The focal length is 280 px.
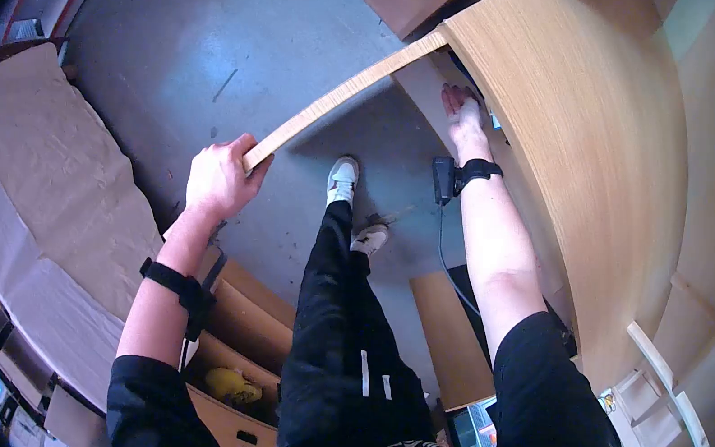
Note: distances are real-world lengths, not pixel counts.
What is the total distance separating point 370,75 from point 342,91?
0.035 m

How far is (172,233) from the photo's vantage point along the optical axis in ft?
0.873

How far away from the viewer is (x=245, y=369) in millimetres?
949

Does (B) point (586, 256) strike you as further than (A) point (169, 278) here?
Yes

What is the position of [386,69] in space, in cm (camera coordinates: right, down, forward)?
(3.0, -16.8, 26.9)

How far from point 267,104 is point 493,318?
1071 millimetres

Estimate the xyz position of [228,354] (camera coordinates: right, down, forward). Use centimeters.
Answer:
(-51.5, 51.6, 92.3)

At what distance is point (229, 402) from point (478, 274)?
112.3 cm

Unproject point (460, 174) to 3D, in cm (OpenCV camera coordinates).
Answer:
(15.2, -7.2, 38.6)

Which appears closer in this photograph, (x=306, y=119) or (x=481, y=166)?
(x=306, y=119)

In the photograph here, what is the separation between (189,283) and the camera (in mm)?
257

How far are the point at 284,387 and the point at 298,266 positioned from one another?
0.785 meters

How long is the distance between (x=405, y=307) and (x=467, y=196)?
3.405ft

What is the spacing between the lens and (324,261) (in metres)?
0.821

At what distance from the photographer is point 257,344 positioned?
99.0 centimetres

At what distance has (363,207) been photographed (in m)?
1.094

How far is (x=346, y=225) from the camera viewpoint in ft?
3.075

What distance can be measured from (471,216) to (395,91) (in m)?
0.733

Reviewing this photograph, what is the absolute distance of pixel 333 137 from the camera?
1.010m

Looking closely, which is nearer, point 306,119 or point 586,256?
point 306,119

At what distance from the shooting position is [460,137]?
41.7 cm
